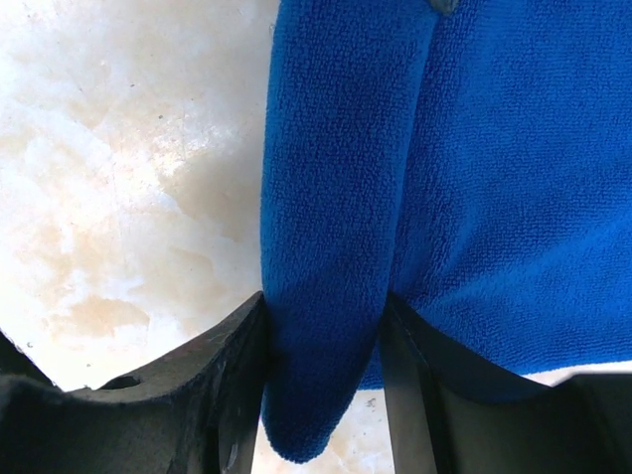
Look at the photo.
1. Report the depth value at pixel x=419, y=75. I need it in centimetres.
About 11.6 centimetres
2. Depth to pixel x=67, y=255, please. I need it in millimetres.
About 138 millimetres
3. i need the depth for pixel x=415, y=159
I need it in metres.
About 0.128 metres
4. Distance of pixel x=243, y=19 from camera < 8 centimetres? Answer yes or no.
No
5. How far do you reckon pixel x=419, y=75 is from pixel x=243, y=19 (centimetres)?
About 5.3 centimetres
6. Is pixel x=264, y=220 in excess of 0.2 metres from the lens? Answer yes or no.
No
